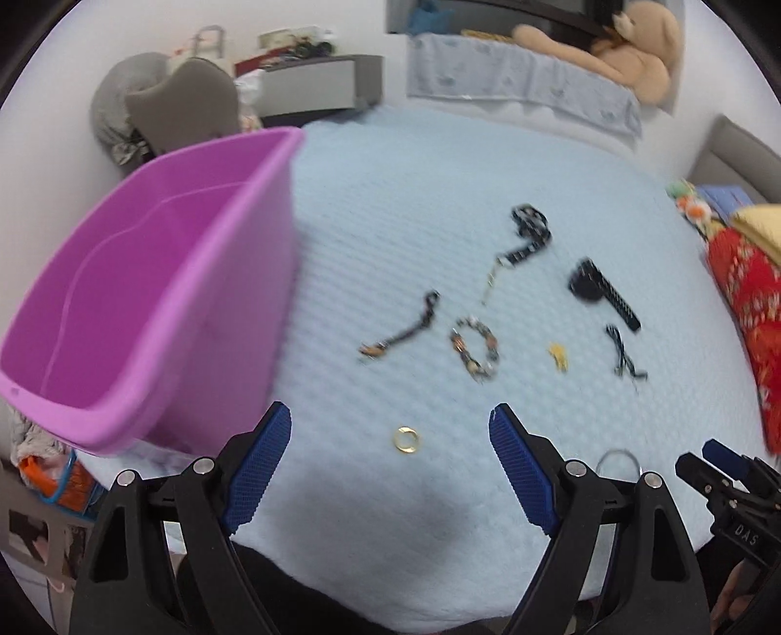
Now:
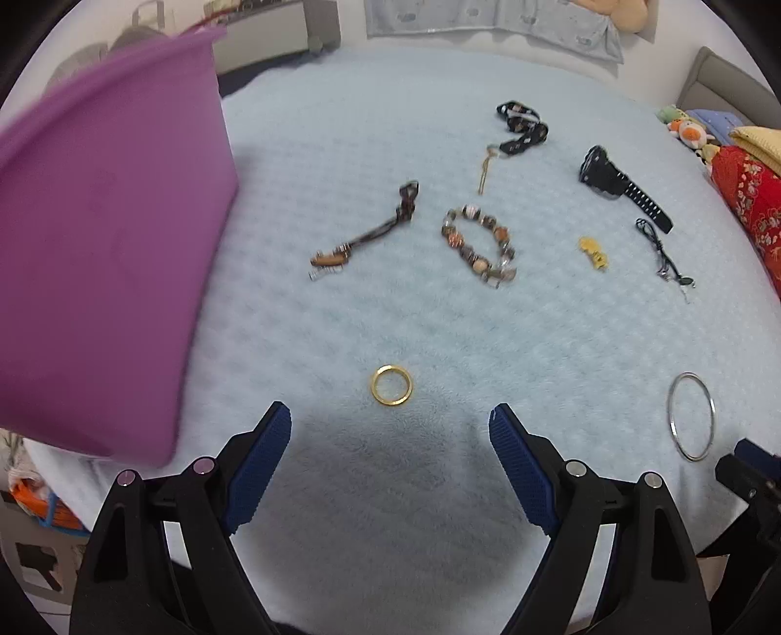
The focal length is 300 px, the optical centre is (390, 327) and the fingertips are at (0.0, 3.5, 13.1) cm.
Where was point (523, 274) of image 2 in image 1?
[501, 373]
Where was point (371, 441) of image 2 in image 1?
[391, 472]
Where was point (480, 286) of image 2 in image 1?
[470, 380]
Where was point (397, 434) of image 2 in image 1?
[407, 469]
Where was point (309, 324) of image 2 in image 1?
[358, 395]
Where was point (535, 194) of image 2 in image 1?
[525, 305]
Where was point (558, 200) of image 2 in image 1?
[542, 309]
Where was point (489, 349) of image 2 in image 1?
[469, 423]
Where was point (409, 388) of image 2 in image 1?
[417, 442]
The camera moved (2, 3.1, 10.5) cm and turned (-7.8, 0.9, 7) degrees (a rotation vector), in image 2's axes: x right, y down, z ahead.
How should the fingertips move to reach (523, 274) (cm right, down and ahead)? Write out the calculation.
Match in image 1: (501, 373)
Lens distortion: too large to triangulate
Depth by eye ≈ 19.5 cm
Right of the camera ≈ 9.4 cm
Down from the camera ≈ -3.7 cm
From the fingertips = (right, down, depth) - fingertips = (9.4, -3.7, 19.5) - (0.0, 3.5, 13.1) = (9.4, -7.2, 6.4) cm
Would closing now pinch that exact spot? no
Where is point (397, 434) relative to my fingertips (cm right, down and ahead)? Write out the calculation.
Match in image 1: (407, 469)
Lens distortion: too large to triangulate
Depth by eye ≈ 14.5 cm
Right of the camera ≈ 0.4 cm
Down from the camera ≈ 5.4 cm
From the fingertips = (right, down, depth) - fingertips = (0.4, 5.4, 14.5) - (0.0, 3.5, 13.1) = (0.4, 1.9, 1.4) cm
Would closing now pinch that exact spot? no
